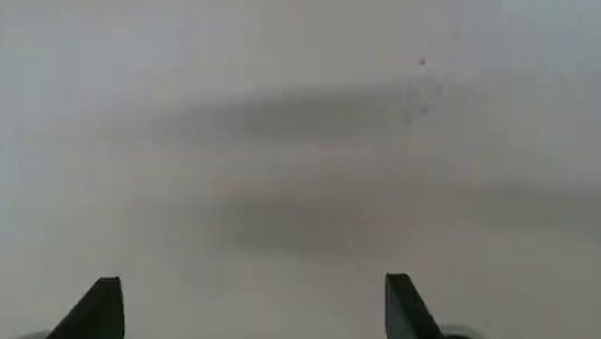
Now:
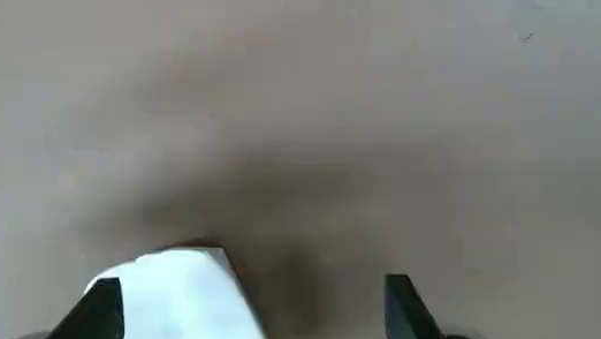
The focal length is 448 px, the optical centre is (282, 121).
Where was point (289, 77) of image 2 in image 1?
[223, 97]
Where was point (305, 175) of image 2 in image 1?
[224, 182]
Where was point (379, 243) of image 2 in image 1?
[273, 250]
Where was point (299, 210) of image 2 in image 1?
[215, 208]
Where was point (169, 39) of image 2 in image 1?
[129, 39]
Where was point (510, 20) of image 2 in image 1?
[411, 93]
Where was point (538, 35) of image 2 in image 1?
[431, 111]
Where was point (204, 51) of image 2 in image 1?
[156, 56]
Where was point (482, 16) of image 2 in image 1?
[389, 84]
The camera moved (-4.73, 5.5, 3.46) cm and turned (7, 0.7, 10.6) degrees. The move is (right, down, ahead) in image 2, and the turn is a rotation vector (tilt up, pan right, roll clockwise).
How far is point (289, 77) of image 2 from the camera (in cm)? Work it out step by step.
In image 1: (223, 97)
Lens distortion: small
Corrected for the turn = (223, 97) rotated by (-7, -0.7, -10.6) degrees = (219, 163)
Disparity in y = 163 - 77 = 86 px
Pixels from centre = 163 - 121 = 42 px
Depth = (focal length · move down - pixels from centre · move ahead) / disparity = (448 · 5.5 - 42 · 3.46) / 86 = (2464 - 145.32) / 86 = 2318.68 / 86 = 27.0 cm
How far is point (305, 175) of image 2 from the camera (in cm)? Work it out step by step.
In image 1: (224, 182)
Lens distortion: small
Corrected for the turn = (224, 182) rotated by (-7, -0.7, -10.6) degrees = (235, 249)
Disparity in y = 249 - 175 = 74 px
Pixels from centre = 249 - 121 = 128 px
Depth = (focal length · move down - pixels from centre · move ahead) / disparity = (448 · 5.5 - 128 · 3.46) / 74 = (2464 - 442.88) / 74 = 2021.12 / 74 = 27.3 cm
